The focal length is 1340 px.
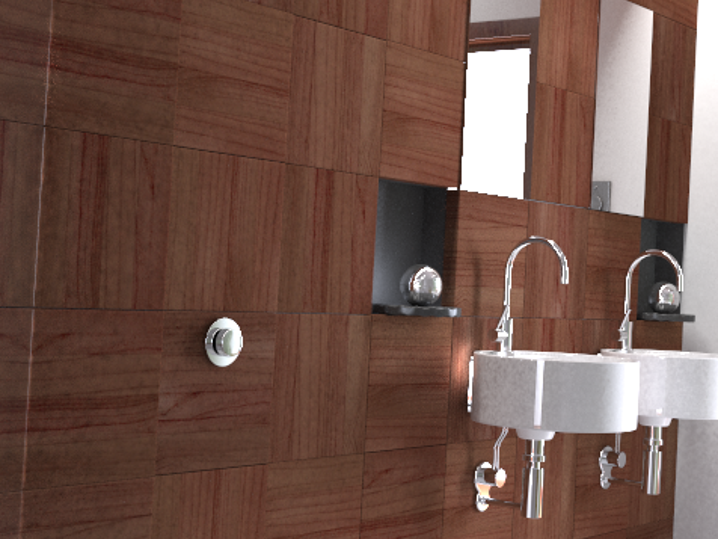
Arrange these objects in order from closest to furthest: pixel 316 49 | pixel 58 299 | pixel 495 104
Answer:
pixel 495 104, pixel 316 49, pixel 58 299

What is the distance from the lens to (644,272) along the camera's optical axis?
161 centimetres

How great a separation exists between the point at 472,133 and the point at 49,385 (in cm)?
96

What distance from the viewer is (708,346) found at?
1548 millimetres

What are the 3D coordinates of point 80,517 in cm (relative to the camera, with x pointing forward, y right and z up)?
(227, -46, -41)

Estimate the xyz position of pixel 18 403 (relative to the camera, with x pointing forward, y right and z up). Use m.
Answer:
(2.36, -0.58, -0.23)

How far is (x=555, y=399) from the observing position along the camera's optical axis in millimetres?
1682

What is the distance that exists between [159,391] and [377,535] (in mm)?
489

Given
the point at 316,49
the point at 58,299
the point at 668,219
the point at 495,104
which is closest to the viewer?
the point at 668,219

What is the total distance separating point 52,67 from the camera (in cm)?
238

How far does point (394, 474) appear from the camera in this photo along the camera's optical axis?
6.06 ft

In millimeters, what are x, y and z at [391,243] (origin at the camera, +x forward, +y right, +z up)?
(1867, 46, 36)

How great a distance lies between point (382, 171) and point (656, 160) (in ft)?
1.42

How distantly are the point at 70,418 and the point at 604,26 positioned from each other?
1.17 m

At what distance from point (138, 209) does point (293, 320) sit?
39 centimetres

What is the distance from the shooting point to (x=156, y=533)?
2.15 meters

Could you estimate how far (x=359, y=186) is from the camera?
191 cm

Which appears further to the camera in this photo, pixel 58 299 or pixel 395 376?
pixel 58 299

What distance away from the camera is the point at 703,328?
155 centimetres

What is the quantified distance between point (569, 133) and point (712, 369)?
13.9 inches

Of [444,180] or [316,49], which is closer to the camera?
[444,180]

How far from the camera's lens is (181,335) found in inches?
84.1

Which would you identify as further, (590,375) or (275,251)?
(275,251)
